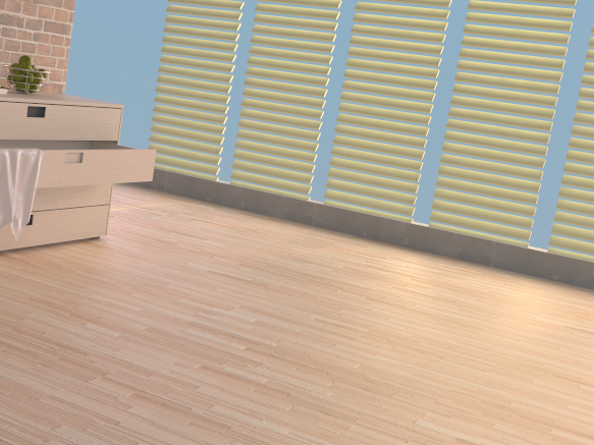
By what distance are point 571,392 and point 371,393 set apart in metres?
0.72

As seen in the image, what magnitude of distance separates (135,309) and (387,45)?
2702 mm

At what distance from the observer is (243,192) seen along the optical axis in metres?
5.55

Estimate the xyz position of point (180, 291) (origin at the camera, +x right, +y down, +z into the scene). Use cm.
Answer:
(-43, 26, 332)

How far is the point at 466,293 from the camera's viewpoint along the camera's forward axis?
163 inches

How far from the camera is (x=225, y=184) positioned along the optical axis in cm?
559

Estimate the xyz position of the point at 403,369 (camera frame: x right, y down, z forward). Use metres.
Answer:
(0.33, 0.45, 2.84)

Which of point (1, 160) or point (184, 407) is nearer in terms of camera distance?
point (184, 407)

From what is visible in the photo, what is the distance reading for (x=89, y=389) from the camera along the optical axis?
7.26 feet

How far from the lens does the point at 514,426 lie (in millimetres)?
2500

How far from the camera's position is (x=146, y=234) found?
429cm

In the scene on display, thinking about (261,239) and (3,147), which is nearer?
(3,147)

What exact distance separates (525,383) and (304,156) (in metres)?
2.72

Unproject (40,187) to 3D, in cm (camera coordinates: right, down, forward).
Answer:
(-93, -13, 322)

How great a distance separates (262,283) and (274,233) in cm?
124

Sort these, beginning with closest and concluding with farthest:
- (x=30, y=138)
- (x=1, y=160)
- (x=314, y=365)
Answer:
(x=314, y=365) → (x=1, y=160) → (x=30, y=138)

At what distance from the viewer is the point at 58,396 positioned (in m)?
2.14

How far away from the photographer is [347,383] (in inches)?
103

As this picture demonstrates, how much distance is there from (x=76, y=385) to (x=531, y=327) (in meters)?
2.08

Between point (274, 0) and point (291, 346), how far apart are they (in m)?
3.05

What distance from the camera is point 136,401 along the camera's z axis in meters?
2.19

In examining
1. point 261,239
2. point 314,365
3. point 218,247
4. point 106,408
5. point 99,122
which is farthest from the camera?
point 261,239

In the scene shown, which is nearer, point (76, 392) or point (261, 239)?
point (76, 392)
